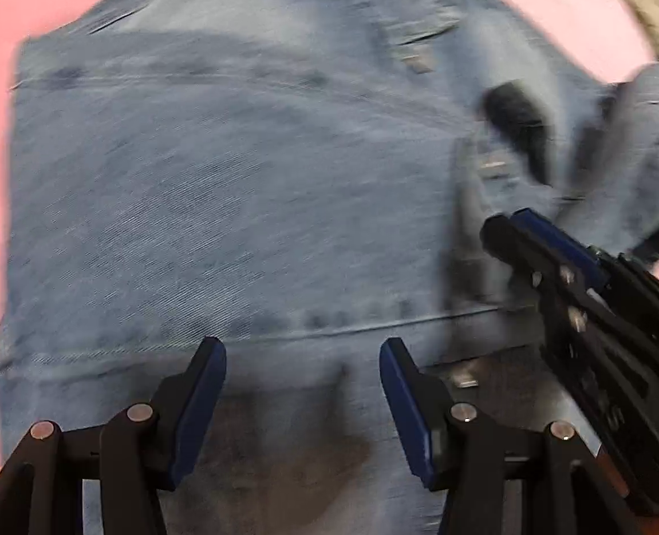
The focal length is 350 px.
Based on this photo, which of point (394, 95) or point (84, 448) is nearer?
point (84, 448)

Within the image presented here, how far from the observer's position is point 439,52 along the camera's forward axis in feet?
0.70

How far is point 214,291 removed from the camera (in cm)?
15.6

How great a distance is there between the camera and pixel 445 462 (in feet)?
0.22

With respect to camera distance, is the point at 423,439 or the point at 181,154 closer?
the point at 423,439

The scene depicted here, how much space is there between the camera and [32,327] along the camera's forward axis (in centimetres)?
13.0

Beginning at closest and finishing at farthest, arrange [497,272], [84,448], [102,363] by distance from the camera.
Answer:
[84,448], [102,363], [497,272]

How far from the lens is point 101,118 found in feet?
0.49

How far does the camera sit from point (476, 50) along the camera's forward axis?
0.734ft

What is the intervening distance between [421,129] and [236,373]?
17.0cm

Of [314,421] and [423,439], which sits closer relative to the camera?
[423,439]

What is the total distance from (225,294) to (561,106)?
1.026 feet

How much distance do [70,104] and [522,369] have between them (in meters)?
0.32

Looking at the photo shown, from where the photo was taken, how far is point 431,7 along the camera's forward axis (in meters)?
0.22

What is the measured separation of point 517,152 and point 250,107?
0.18m

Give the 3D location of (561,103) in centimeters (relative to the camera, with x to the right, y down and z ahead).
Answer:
(21.4, -14.5, 24.4)

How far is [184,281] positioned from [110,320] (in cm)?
4.2

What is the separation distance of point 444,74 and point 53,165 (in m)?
0.25

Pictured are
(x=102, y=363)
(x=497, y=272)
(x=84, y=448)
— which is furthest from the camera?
(x=497, y=272)

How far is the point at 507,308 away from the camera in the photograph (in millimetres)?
195

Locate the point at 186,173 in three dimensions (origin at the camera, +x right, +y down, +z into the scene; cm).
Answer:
(-7.0, -4.6, 15.8)

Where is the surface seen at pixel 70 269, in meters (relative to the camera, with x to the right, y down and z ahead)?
(-0.126, 0.003, 0.138)

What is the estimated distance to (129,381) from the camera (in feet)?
0.46
